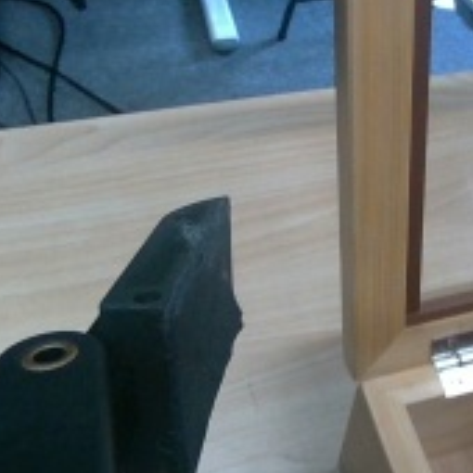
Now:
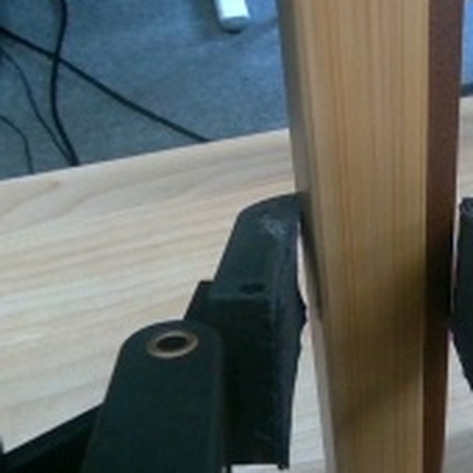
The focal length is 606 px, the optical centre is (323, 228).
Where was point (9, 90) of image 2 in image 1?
[7, 100]
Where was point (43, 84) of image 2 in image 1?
[40, 96]
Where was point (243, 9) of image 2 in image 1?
[233, 33]
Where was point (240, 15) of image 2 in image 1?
[231, 37]
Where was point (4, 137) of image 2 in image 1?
hidden
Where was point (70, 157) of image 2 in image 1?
hidden
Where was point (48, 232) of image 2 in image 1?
[88, 163]
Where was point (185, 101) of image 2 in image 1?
hidden
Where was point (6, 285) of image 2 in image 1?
[54, 201]
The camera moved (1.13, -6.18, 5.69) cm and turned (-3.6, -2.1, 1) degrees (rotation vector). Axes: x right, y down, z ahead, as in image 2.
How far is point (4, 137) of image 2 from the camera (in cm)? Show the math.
Match in image 1: hidden, so can't triangulate
Depth by eye ≈ 118.4 cm
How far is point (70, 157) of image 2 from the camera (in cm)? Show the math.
Match in image 1: hidden, so can't triangulate
Depth by eye ≈ 116.0 cm
